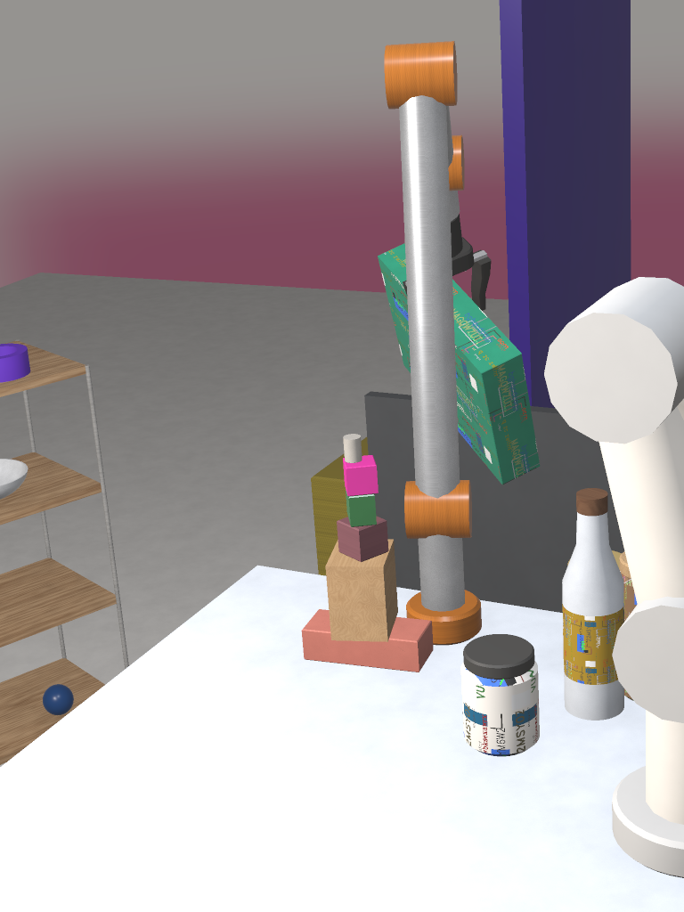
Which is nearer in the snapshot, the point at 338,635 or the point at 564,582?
the point at 564,582

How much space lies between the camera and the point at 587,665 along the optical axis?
4.824 ft

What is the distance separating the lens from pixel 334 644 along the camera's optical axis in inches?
64.18

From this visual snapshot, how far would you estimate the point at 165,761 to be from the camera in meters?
1.47

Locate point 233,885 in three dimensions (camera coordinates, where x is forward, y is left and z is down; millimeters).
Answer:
(1277, 92, 366)

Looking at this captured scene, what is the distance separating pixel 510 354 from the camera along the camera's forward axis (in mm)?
1830

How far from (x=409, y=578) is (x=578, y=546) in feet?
2.58

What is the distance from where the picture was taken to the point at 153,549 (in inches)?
161.94

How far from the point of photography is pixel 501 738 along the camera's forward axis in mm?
1425

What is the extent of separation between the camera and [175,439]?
4970 millimetres

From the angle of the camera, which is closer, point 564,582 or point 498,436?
point 564,582

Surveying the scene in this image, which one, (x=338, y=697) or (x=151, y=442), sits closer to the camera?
(x=338, y=697)

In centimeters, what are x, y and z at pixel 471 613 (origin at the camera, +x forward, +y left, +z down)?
(165.9, -14.4, 17.4)

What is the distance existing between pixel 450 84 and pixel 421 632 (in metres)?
0.57

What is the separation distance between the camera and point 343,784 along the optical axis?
4.635 feet

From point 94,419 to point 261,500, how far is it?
1.39 m

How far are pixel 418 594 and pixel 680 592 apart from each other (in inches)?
21.81
